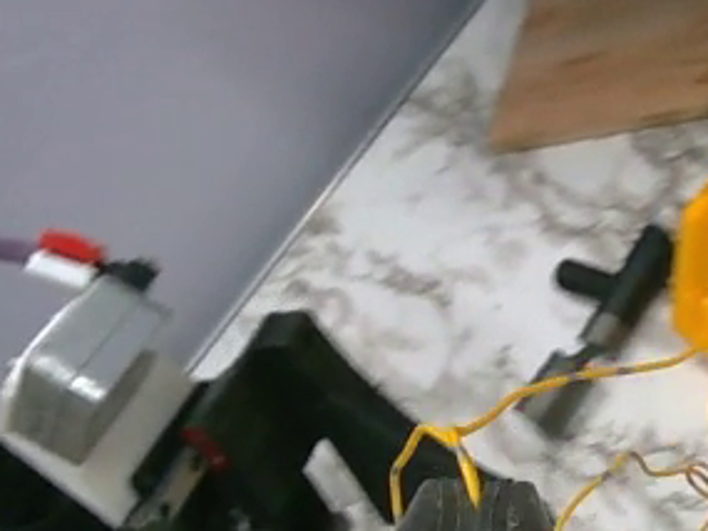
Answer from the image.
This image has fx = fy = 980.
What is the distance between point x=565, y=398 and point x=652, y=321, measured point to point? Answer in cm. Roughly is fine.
7 cm
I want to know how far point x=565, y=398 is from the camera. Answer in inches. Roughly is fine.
20 in
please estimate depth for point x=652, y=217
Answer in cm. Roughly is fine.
55 cm
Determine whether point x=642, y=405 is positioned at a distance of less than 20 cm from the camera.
no
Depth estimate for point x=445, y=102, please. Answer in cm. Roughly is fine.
74 cm
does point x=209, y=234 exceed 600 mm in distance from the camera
yes
